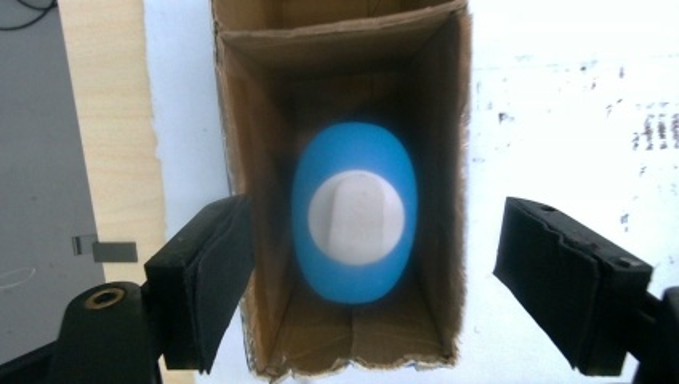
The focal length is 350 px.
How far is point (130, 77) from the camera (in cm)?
31.7
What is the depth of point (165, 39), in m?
0.30
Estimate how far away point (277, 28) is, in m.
0.25
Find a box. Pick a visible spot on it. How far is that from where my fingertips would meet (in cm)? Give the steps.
Where the fingertips would meet: pixel (369, 215), depth ≈ 11.4 cm
Box: pixel (303, 44), depth ≈ 14.9 cm
Ahead = object depth - fingertip depth = 14.9 - 11.4 = 3.5 cm
Right of the fingertips ≈ -2.5 cm
Down from the fingertips ≈ -7.1 cm
Distance = √(ahead² + right² + down²) = √(3.5² + (-2.5)² + (-7.1)²) = 8.3 cm
